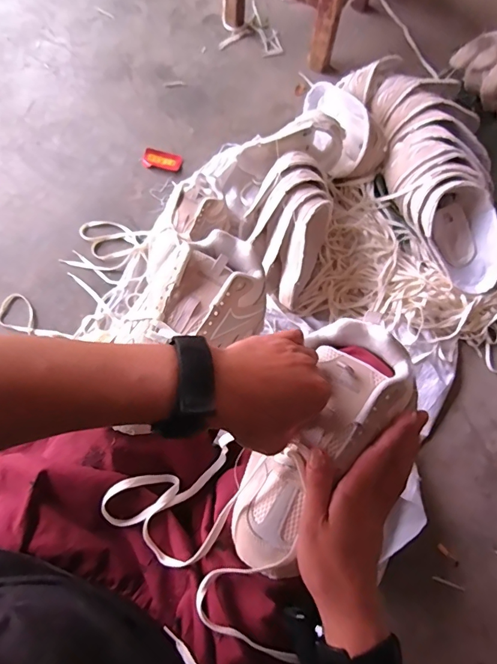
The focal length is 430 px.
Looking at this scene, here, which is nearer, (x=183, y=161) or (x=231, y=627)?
(x=231, y=627)

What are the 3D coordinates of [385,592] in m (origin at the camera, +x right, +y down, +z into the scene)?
(0.255, 0.488, 0.809)

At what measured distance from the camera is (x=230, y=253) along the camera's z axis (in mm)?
514

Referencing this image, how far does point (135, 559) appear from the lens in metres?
0.42

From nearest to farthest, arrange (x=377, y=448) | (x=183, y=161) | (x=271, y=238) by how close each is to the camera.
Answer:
1. (x=377, y=448)
2. (x=271, y=238)
3. (x=183, y=161)

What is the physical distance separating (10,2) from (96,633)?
1457 mm

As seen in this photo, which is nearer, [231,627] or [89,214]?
[231,627]

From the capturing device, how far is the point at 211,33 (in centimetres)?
116.1

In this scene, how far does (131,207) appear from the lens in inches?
40.44

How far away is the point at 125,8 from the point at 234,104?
0.44 meters

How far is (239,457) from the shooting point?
453mm

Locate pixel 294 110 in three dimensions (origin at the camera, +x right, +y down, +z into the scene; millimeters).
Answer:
(116, -561, 1111)

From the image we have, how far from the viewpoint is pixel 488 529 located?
2.854 ft

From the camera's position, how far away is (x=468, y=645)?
809 mm

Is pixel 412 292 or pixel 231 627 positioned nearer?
pixel 231 627

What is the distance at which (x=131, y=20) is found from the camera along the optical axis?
1180 mm

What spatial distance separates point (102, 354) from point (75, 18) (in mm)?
1278

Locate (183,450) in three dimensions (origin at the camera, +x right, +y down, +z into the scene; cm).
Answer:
(-6.8, 12.3, 45.0)

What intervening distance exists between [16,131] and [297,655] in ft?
3.90

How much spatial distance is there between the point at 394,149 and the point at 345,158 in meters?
0.12

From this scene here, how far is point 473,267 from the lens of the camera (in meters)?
0.95

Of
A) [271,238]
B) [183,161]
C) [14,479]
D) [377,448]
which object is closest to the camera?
[377,448]

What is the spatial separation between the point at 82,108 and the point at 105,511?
1.05 meters
